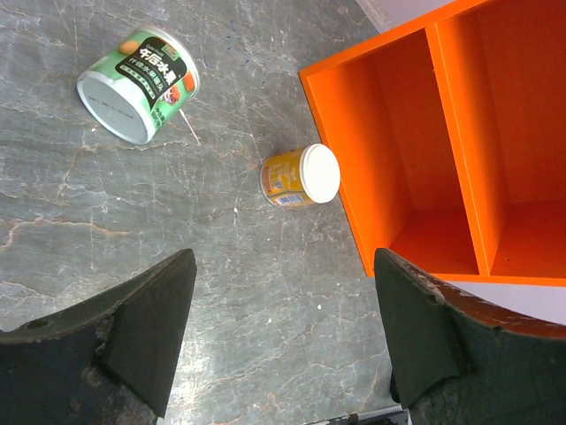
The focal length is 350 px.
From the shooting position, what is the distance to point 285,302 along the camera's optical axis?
43.3 cm

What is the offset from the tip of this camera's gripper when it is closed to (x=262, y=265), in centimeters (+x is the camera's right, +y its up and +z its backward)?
(-2.9, -4.4, -26.0)

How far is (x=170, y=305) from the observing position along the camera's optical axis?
0.388 ft

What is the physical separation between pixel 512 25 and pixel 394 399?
0.645m

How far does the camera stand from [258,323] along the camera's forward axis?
15.67 inches

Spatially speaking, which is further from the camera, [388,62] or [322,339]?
[388,62]

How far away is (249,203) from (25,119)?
22.1cm

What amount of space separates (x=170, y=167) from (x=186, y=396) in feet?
0.712

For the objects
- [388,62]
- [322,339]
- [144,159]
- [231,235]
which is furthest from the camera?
[388,62]

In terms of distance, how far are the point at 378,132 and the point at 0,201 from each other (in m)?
0.557

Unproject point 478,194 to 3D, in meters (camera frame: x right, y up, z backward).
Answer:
(0.243, 0.023, -0.440)

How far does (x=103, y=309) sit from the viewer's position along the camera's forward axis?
0.282 ft

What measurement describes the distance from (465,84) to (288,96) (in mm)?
227

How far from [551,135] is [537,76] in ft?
0.307

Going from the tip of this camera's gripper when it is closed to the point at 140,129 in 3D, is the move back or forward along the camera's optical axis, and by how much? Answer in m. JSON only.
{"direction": "forward", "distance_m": 0.117}

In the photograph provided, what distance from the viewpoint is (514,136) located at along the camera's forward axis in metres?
0.566

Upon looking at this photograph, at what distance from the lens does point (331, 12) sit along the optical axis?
0.566 metres

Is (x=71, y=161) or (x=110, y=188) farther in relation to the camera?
(x=110, y=188)

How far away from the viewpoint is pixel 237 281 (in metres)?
0.380

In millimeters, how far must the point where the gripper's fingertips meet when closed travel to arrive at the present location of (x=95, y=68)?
201

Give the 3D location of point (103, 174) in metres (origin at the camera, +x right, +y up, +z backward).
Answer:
(-0.153, 0.031, -0.284)

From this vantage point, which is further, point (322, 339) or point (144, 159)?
point (322, 339)

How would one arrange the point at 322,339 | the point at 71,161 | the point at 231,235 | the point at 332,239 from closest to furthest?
the point at 71,161 → the point at 231,235 → the point at 322,339 → the point at 332,239

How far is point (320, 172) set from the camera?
0.386m

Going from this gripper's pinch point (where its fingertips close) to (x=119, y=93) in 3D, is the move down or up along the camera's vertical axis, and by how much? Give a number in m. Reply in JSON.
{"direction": "up", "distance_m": 0.102}

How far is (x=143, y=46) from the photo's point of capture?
0.258 m

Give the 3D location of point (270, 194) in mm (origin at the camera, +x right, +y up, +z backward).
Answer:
(-22, 21, -413)
